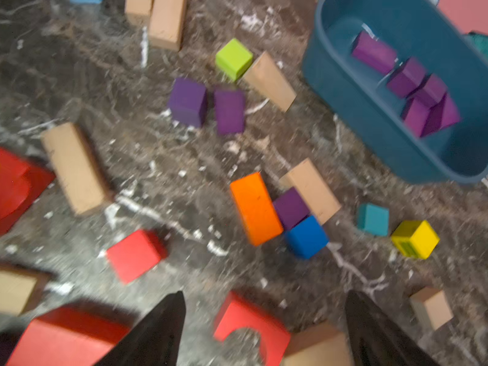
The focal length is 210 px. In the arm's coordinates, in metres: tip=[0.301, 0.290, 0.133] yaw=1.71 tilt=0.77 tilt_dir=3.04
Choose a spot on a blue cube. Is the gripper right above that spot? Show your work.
Blue cube: at (306, 237)
Going straight down, the gripper lands at: (236, 276)
Gap right in the image ≈ 0.062 m
Gap up in the image ≈ 0.035 m
Image right, in the arm's axes = (cos(yaw), sin(yaw)) = (cos(1.71), sin(1.71)) = (-0.139, 0.990)
Image up, in the arm's axes = (-sin(yaw), cos(yaw)) = (-0.990, -0.139)
Move = gap right × image right + gap up × image up = 0.062 × (-0.139, 0.990) + 0.035 × (-0.990, -0.139) = (-0.043, 0.057) m
Goal = tip + move = (0.301, 0.290) + (-0.043, 0.057) = (0.258, 0.347) m
Length of the move = √((-0.043)² + 0.057²) = 0.071 m
Lined up (within 0.02 m)? 0.071 ≥ 0.02, so no
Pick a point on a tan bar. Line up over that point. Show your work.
Tan bar: at (316, 190)
Going straight down, the gripper lands at: (236, 276)
Gap right in the image ≈ 0.074 m
Gap up in the image ≈ 0.079 m
Image right, in the arm's axes = (cos(yaw), sin(yaw)) = (cos(1.71), sin(1.71)) = (-0.139, 0.990)
Image up, in the arm's axes = (-sin(yaw), cos(yaw)) = (-0.990, -0.139)
Move = gap right × image right + gap up × image up = 0.074 × (-0.139, 0.990) + 0.079 × (-0.990, -0.139) = (-0.088, 0.062) m
Goal = tip + move = (0.301, 0.290) + (-0.088, 0.062) = (0.213, 0.352) m
Length of the move = √((-0.088)² + 0.062²) = 0.108 m
Already lined up (within 0.02 m)? 0.108 ≥ 0.02, so no
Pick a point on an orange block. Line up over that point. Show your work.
Orange block: at (254, 209)
Going straight down, the gripper lands at: (236, 276)
Gap right in the image ≈ 0.011 m
Gap up in the image ≈ 0.057 m
Image right, in the arm's axes = (cos(yaw), sin(yaw)) = (cos(1.71), sin(1.71)) = (-0.139, 0.990)
Image up, in the arm's axes = (-sin(yaw), cos(yaw)) = (-0.990, -0.139)
Move = gap right × image right + gap up × image up = 0.011 × (-0.139, 0.990) + 0.057 × (-0.990, -0.139) = (-0.058, 0.003) m
Goal = tip + move = (0.301, 0.290) + (-0.058, 0.003) = (0.243, 0.293) m
Length of the move = √((-0.058)² + 0.003²) = 0.058 m
Already lined up (within 0.02 m)? 0.058 ≥ 0.02, so no
